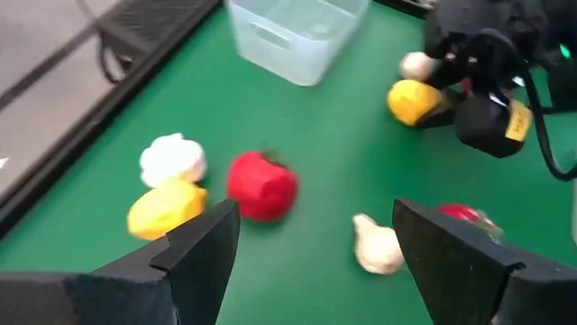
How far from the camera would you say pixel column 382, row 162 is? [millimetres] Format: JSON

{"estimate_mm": 350}

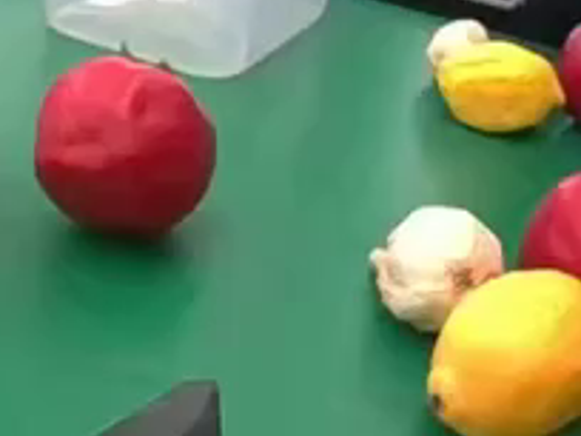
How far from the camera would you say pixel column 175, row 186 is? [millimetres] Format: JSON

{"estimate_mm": 346}

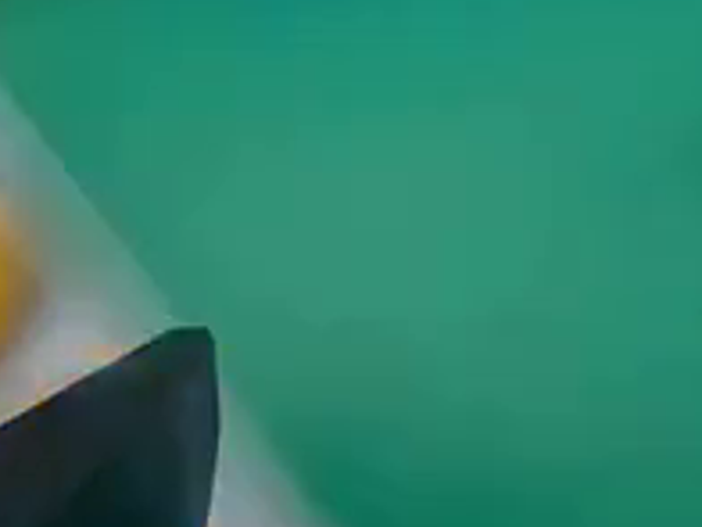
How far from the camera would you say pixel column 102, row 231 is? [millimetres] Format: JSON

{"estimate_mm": 275}

